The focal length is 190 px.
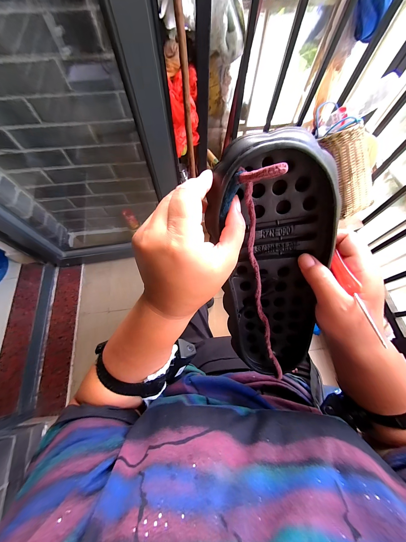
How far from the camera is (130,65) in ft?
1.250

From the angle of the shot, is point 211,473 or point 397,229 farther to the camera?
point 397,229

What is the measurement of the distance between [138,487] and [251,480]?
9.1 centimetres

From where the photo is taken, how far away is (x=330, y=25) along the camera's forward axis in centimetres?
65.3

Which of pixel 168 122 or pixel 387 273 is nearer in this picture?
pixel 168 122

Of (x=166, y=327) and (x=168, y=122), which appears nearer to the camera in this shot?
(x=166, y=327)

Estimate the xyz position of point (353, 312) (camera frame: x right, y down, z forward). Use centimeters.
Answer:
(13.1, 3.7, 16.9)

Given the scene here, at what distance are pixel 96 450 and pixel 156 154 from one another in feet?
2.037

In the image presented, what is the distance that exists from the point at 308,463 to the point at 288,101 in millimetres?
1193

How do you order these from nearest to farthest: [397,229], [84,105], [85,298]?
[397,229] < [85,298] < [84,105]

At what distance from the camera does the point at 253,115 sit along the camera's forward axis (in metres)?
0.868

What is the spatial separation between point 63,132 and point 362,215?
4.981 ft

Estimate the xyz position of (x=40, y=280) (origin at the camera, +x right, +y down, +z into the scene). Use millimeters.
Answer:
(-878, 50, 1039)

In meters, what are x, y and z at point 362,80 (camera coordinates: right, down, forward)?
(0.666, -0.795, 0.807)

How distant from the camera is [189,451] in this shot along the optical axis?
0.167 m

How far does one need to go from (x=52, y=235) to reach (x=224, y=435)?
3.459ft

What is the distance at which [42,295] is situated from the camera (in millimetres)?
1013

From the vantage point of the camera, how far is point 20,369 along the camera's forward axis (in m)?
0.892

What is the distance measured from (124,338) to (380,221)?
118.5 centimetres

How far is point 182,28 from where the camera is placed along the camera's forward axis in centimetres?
42.7

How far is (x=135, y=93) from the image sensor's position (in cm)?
42.5

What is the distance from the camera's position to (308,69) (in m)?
0.762

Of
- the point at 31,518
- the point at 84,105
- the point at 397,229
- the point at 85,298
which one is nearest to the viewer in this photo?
the point at 31,518
